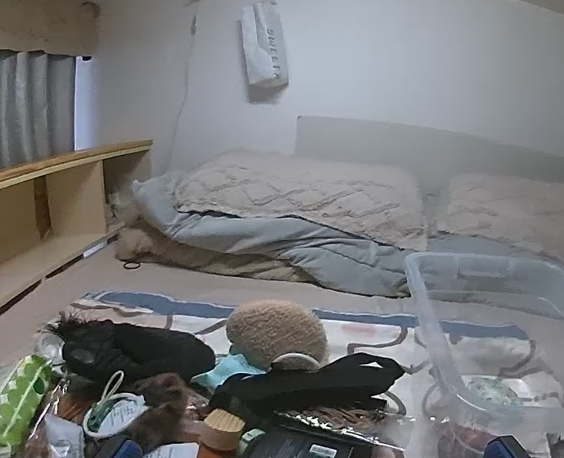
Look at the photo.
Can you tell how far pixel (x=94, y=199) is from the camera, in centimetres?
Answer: It's about 118.9 centimetres away.
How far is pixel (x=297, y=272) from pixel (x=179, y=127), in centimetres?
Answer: roughly 80.0 centimetres
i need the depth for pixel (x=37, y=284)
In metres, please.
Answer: 0.892 metres or so.
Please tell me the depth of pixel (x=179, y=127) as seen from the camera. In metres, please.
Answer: Approximately 1.447 metres.
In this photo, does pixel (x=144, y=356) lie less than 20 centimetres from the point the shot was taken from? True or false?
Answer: false
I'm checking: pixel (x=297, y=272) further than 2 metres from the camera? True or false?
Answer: false
